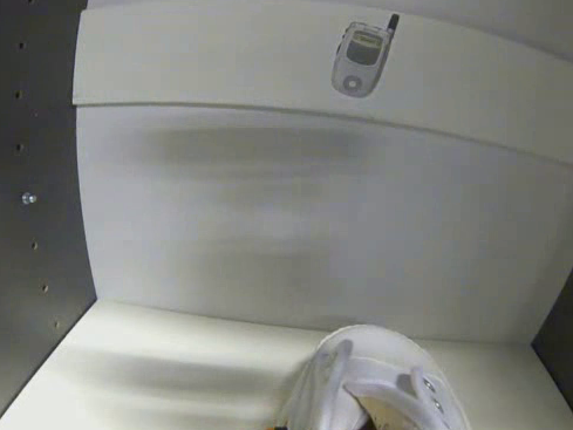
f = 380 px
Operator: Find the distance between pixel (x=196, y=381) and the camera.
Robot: 7.0 inches
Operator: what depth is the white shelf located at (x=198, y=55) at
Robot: 7.2 inches
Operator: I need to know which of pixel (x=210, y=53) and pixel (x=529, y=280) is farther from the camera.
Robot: Pixel (x=529, y=280)
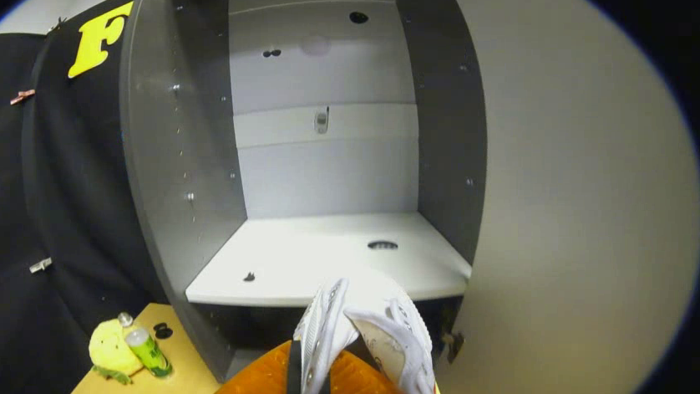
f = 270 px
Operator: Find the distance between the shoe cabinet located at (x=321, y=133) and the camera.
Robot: 19.0 inches
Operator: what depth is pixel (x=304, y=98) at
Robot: 18.3 inches
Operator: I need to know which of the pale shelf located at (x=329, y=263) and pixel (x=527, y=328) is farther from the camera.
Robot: The pale shelf located at (x=329, y=263)
